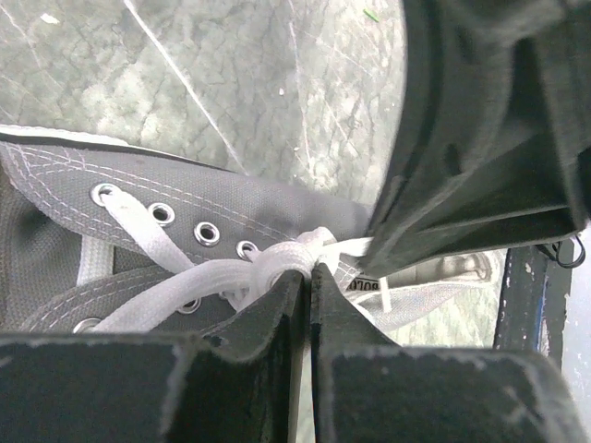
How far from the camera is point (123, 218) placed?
4.82 inches

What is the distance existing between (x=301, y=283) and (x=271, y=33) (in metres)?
0.162

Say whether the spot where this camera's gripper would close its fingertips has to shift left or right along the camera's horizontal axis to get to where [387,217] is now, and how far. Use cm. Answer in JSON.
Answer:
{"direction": "right", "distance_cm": 2.7}

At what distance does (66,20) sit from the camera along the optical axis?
0.550ft

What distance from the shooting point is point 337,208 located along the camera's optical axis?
0.635ft

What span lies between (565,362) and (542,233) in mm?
334

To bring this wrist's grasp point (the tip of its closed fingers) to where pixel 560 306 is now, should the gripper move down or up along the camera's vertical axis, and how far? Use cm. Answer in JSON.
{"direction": "down", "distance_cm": 6.9}

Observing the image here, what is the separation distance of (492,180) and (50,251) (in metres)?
0.131

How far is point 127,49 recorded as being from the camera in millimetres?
180

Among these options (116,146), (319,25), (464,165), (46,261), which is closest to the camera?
(464,165)

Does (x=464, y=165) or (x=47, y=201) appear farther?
(x=47, y=201)

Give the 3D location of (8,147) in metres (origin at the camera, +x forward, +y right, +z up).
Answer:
(0.122, -0.083, 0.022)

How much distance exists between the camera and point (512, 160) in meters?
0.113

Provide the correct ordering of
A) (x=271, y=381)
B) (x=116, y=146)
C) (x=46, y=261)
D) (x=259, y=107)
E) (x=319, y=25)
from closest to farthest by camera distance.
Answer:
1. (x=271, y=381)
2. (x=46, y=261)
3. (x=116, y=146)
4. (x=259, y=107)
5. (x=319, y=25)

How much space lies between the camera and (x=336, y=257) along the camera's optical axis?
150mm

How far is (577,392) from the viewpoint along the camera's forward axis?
38.1 cm

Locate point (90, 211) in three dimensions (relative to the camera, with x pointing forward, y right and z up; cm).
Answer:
(12.0, -5.9, 0.3)

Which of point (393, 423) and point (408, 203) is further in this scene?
point (408, 203)

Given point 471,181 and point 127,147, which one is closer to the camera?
point 471,181

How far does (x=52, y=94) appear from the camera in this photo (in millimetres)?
161

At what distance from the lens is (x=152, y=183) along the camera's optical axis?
5.41 inches

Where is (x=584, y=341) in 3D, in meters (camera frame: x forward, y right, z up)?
(0.409, 0.316, -0.132)

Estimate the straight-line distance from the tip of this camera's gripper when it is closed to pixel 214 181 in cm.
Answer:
4.9

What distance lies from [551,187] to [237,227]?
0.105 metres

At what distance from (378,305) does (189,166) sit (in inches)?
3.88

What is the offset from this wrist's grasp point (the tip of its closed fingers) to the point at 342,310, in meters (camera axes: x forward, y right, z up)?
(-0.052, 0.006, -0.003)
